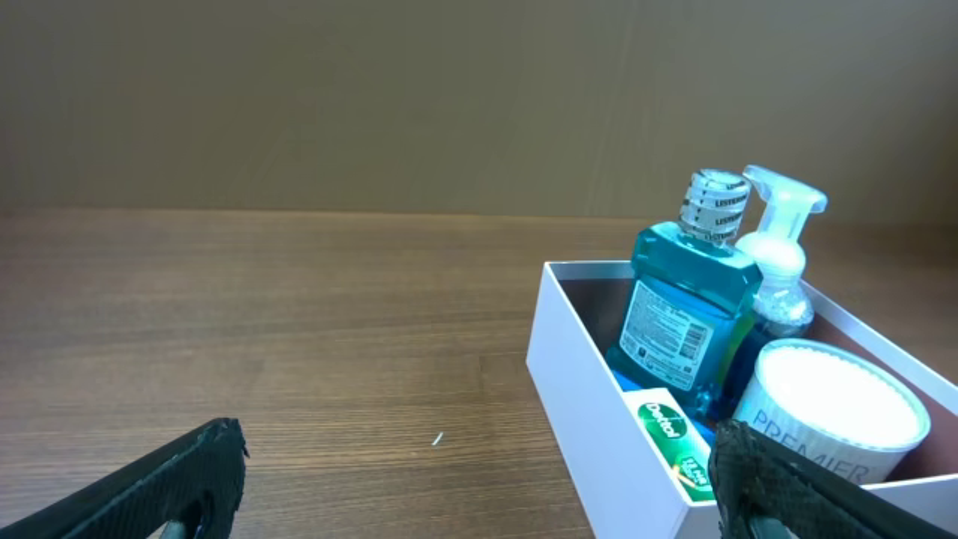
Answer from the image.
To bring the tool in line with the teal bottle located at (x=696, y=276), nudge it right.
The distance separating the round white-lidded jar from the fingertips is 248 mm.
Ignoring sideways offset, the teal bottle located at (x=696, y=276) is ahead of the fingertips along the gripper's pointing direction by 183 mm.
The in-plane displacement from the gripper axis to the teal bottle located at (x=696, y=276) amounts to 127 mm to the right and 55 mm down.
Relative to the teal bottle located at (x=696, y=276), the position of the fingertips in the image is lower.
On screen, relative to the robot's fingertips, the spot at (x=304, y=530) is lower.
